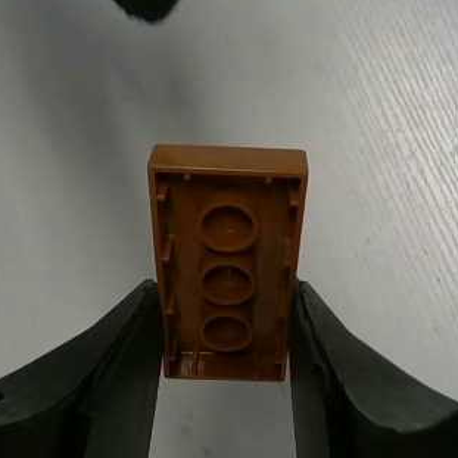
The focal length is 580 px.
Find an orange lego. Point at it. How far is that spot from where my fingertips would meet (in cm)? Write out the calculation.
Where the fingertips would meet: pixel (227, 295), depth ≈ 14.9 cm
Orange lego: pixel (227, 206), depth ≈ 12.4 cm
Ahead = object depth - fingertip depth = 12.4 - 14.9 = -2.5 cm
Right of the fingertips ≈ 0.1 cm
Down from the fingertips ≈ -2.2 cm
Total distance = √(ahead² + right² + down²) = √((-2.5)² + 0.1² + (-2.2)²) = 3.3 cm
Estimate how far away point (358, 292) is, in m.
0.283
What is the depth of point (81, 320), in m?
0.311
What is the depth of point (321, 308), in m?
0.123
